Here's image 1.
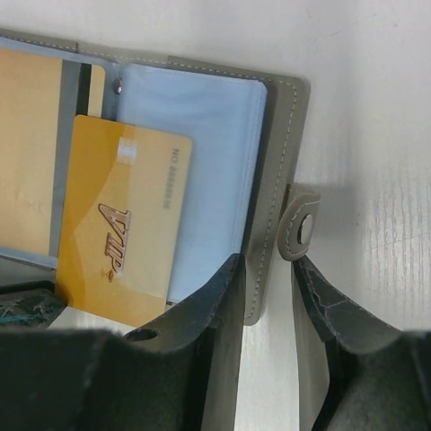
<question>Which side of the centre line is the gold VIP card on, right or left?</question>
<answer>left</answer>
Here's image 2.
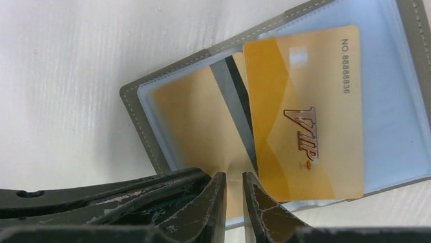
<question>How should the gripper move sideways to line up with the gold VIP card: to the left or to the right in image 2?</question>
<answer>right</answer>
